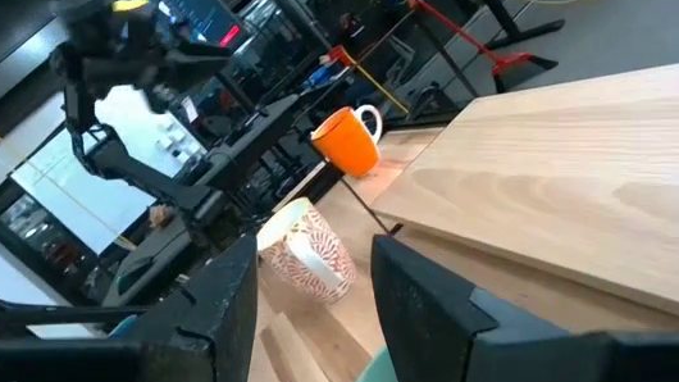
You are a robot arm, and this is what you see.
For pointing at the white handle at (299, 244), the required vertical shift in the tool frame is down.
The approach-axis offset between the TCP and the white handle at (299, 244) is 29.6 cm.
